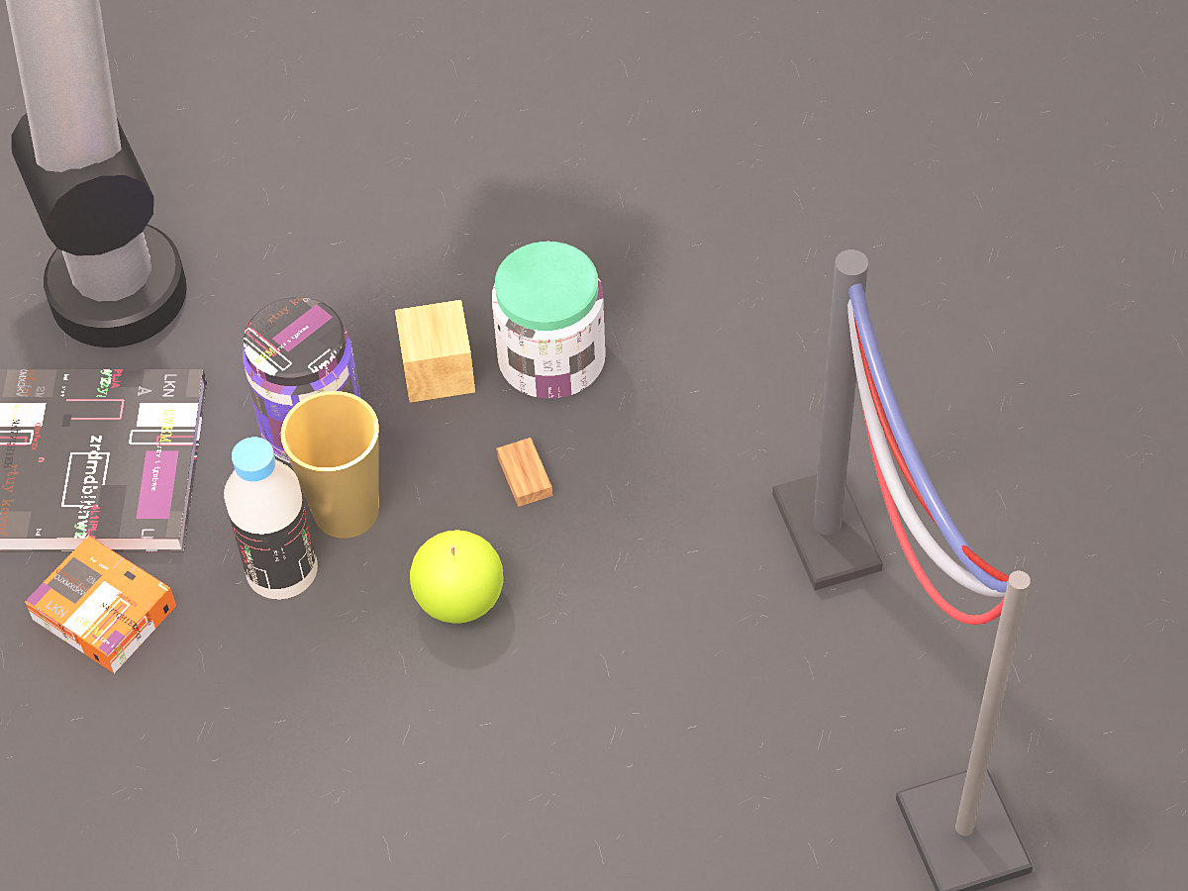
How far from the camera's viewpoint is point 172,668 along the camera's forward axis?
1820 millimetres

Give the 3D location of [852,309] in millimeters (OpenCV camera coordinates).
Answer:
(173, -91, 1617)

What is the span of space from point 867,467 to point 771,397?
100mm

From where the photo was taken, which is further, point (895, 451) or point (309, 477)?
point (309, 477)

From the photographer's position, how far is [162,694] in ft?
5.931

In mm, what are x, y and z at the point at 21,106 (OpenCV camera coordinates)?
(-508, -301, 2150)

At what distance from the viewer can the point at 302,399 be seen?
6.041ft

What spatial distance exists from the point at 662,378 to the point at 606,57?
0.358 meters

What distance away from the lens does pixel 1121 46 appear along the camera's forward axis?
7.066ft

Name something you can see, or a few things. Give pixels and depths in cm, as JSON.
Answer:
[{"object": "bottle", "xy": [269, 522], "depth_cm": 176.5}, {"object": "box", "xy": [101, 604], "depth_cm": 182.1}]

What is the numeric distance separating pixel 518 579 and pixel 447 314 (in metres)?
0.230

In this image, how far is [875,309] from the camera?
6.543 feet

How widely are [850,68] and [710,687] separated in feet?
2.089

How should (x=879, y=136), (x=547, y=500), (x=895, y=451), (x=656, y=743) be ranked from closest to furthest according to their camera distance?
(x=895, y=451) < (x=656, y=743) < (x=547, y=500) < (x=879, y=136)

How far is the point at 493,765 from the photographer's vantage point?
5.795 feet

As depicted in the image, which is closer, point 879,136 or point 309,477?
point 309,477

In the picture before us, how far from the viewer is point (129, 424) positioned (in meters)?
1.925

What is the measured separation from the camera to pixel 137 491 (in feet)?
6.195
